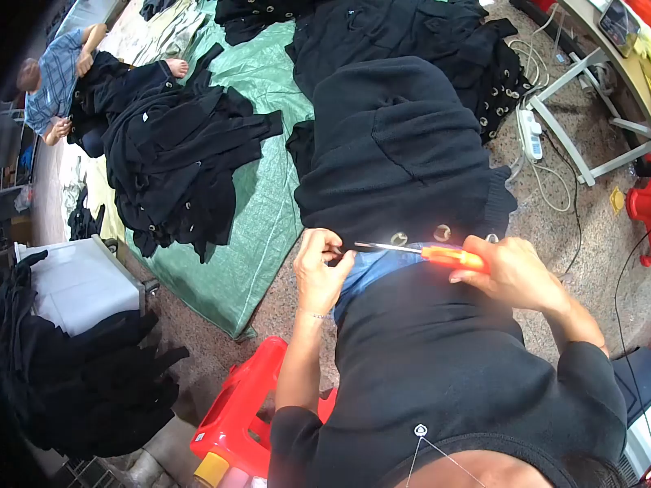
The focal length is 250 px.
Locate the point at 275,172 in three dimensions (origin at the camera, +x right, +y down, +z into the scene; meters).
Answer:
(-0.169, -0.233, 0.793)

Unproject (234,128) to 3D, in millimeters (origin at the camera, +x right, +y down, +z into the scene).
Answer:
(-301, -368, 708)

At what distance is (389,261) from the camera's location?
36.9cm

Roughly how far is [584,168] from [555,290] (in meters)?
0.698

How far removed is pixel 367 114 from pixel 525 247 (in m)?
0.264

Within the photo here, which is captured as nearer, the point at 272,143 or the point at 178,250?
the point at 272,143

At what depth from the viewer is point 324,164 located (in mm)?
358

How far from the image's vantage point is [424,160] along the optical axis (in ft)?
0.999

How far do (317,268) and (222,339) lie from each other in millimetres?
863

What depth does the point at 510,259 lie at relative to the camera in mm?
210

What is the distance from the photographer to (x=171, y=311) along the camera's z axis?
3.385 feet

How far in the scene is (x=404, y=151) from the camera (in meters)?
0.308

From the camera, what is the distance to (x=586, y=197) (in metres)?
0.505

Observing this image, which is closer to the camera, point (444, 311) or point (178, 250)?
point (444, 311)

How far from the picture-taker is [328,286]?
0.351 metres

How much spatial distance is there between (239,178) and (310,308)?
0.628 m

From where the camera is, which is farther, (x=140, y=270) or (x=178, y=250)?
(x=140, y=270)

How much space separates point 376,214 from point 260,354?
0.749 metres

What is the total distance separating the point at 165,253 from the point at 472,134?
1167mm

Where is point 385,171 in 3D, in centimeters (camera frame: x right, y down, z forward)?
(8.0, -9.8, 32.3)

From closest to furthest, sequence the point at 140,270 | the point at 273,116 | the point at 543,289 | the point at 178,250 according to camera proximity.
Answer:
the point at 543,289 < the point at 273,116 < the point at 178,250 < the point at 140,270

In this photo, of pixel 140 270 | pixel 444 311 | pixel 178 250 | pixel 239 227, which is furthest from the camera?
pixel 140 270

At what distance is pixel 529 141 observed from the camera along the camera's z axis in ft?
1.741
